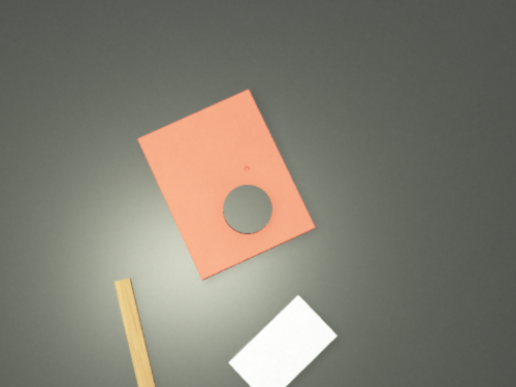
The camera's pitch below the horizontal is 79°.
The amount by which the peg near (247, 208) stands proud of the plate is 0.8 cm.
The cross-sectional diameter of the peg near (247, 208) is 5.1 cm.
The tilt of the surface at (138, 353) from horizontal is 0°.
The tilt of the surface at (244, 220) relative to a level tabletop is 0°.
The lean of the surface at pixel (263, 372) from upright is 90°.
